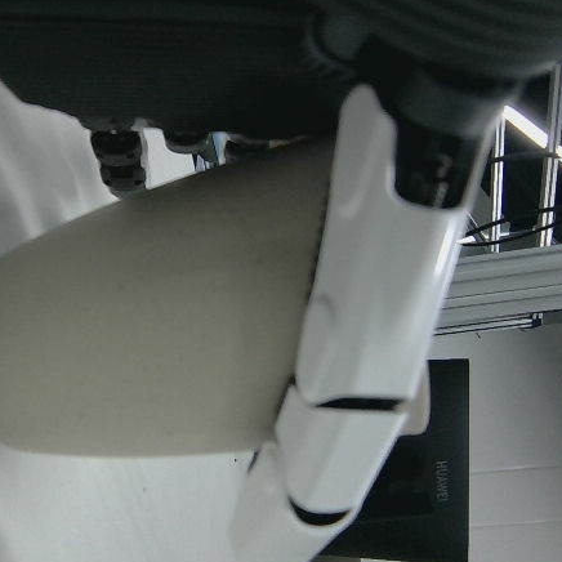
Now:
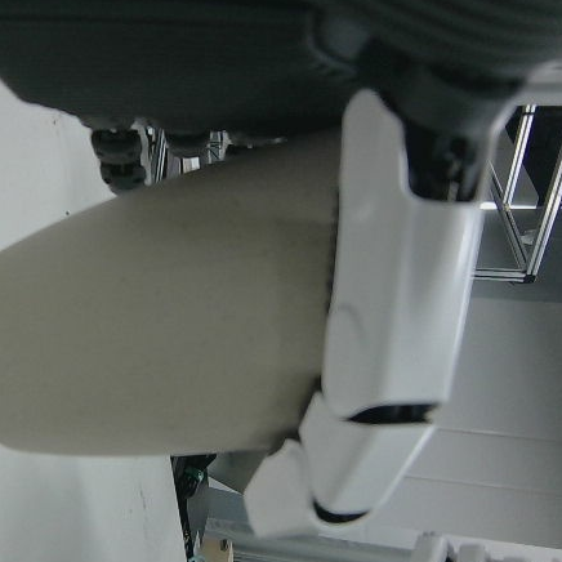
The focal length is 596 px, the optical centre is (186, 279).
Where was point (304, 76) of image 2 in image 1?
on the gripper
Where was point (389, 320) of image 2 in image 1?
moved
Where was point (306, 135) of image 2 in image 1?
on the gripper
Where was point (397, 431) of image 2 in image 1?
on the gripper
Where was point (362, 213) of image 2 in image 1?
moved
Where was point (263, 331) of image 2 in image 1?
moved
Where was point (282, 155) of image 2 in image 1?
on the gripper
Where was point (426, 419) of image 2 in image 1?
on the gripper
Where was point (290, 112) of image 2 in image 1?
on the gripper
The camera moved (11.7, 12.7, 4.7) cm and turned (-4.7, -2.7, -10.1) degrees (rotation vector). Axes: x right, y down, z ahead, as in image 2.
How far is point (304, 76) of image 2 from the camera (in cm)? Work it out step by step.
Same point in image 1: it moves with the camera, so can't triangulate
Estimated depth: about 8.2 cm
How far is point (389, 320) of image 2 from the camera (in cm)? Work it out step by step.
Same point in image 1: it moved, so can't triangulate
Estimated depth: about 8.2 cm
